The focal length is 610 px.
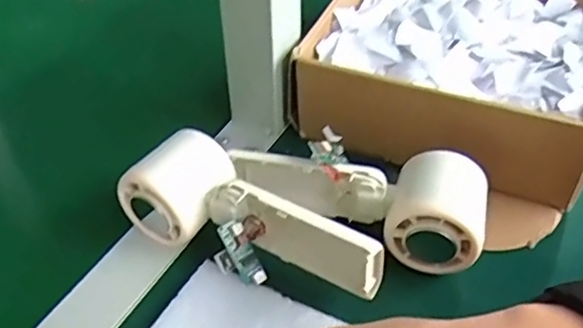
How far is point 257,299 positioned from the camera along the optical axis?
1.160 ft

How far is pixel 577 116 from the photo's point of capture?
381mm

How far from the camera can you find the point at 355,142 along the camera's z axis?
44.4 centimetres

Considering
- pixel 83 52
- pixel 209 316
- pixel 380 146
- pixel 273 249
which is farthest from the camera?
pixel 83 52

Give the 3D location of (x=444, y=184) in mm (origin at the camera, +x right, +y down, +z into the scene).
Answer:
(88, 12, 354)

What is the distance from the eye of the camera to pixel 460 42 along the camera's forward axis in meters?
0.445

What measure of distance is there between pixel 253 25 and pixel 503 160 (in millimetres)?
186

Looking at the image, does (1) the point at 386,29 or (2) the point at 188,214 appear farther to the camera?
(1) the point at 386,29

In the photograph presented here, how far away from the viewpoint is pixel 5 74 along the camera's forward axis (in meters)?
0.634

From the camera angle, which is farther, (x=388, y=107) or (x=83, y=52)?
(x=83, y=52)

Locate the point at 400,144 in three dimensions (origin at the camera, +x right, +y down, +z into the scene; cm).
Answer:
(7.6, -1.4, 42.9)

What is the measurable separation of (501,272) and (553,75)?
0.467 feet

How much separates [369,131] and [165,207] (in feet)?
0.510

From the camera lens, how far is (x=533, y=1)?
0.505 meters

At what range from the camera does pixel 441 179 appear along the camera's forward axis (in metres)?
0.355

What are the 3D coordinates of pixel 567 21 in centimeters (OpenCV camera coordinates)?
(21.7, -11.2, 48.3)

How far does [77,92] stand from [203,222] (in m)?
0.277

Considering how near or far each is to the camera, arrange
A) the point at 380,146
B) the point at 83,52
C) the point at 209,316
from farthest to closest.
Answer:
the point at 83,52, the point at 380,146, the point at 209,316

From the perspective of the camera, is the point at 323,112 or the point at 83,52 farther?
the point at 83,52

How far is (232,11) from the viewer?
0.405 metres

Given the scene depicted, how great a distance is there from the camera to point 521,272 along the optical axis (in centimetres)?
38.2

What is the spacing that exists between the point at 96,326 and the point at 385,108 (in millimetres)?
226

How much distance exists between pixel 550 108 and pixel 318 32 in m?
0.170
